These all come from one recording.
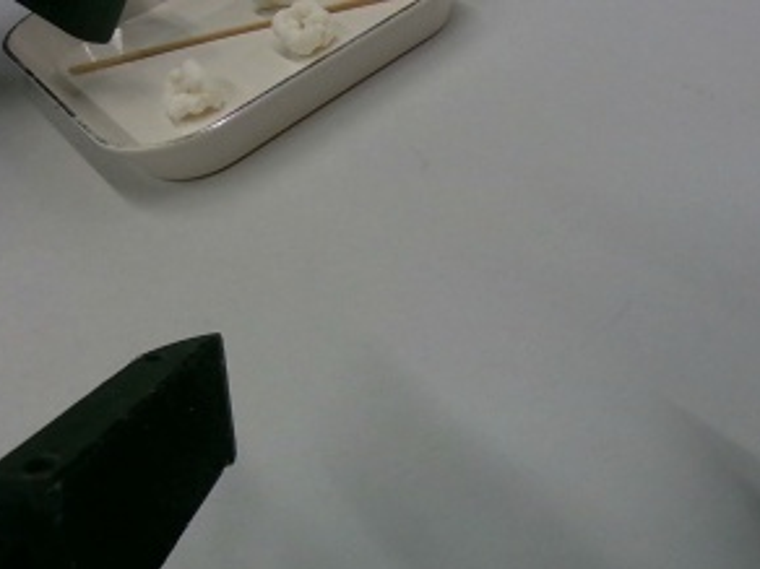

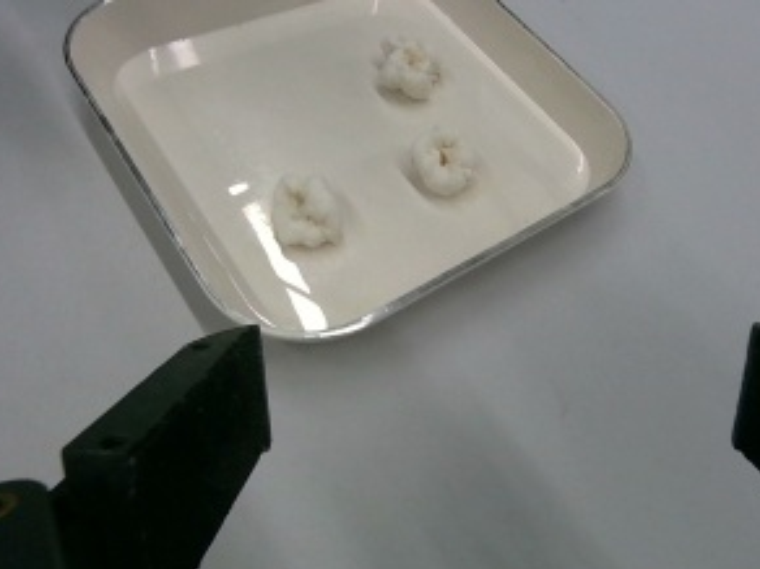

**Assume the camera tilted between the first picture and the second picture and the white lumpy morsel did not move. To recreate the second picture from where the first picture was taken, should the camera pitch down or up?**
Up.

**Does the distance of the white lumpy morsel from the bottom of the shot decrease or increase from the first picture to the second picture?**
Decrease.

